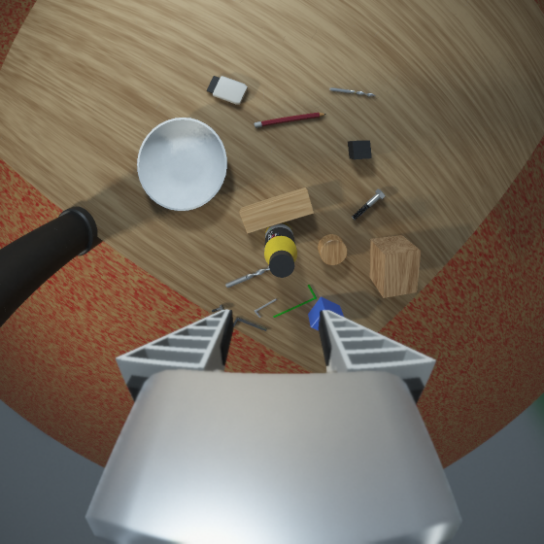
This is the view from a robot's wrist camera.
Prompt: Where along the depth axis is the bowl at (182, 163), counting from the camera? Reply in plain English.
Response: The z-distance from the camera to the bowl at (182, 163) is 37.7 centimetres.

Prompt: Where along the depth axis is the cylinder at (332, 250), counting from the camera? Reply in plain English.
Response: The z-distance from the camera to the cylinder at (332, 250) is 41.4 centimetres.

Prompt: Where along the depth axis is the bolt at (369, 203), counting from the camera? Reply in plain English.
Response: The z-distance from the camera to the bolt at (369, 203) is 39.7 centimetres.

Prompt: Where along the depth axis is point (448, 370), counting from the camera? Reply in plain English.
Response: The z-distance from the camera to point (448, 370) is 185.4 centimetres.

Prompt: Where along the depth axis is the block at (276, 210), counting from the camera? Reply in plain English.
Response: The z-distance from the camera to the block at (276, 210) is 38.7 centimetres.

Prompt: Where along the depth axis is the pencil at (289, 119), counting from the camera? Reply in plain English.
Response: The z-distance from the camera to the pencil at (289, 119) is 34.9 centimetres.

